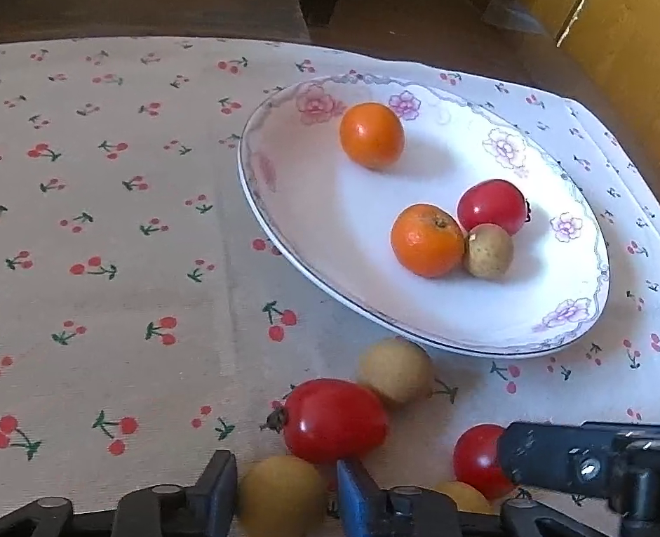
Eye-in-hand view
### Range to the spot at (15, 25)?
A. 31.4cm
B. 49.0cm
A. 31.4cm

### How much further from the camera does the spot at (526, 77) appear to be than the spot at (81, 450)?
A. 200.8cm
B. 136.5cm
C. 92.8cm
C. 92.8cm

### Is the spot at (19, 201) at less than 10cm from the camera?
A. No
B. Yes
A. No

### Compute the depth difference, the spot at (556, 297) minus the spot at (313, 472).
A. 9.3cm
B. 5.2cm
A. 9.3cm

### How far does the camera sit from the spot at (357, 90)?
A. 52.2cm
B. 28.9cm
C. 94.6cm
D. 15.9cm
B. 28.9cm

